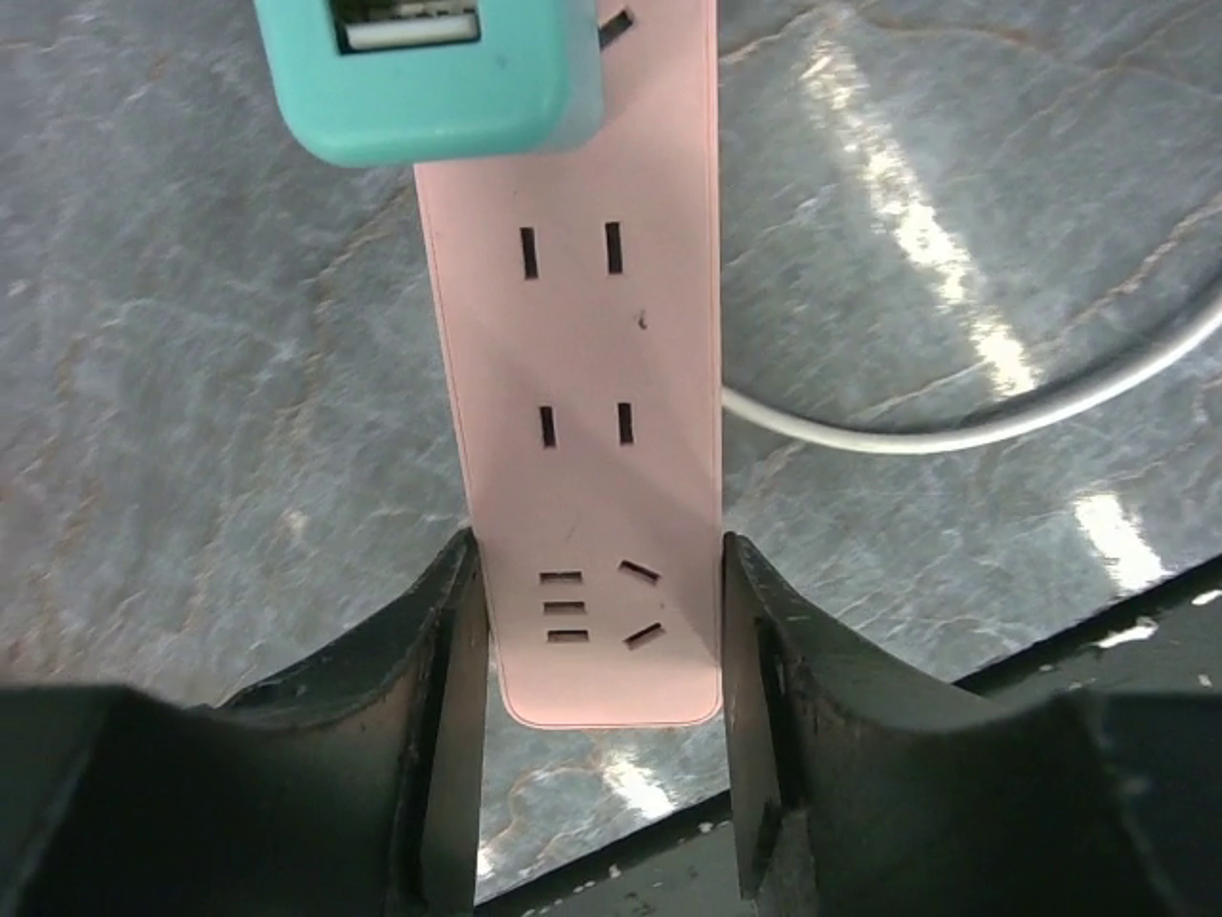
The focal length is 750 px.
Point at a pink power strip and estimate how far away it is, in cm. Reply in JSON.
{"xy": [575, 262], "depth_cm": 11.4}
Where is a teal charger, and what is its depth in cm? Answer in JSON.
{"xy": [384, 81], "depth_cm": 6.2}
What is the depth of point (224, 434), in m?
0.165
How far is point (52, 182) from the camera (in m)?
0.144
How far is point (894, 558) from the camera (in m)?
0.165
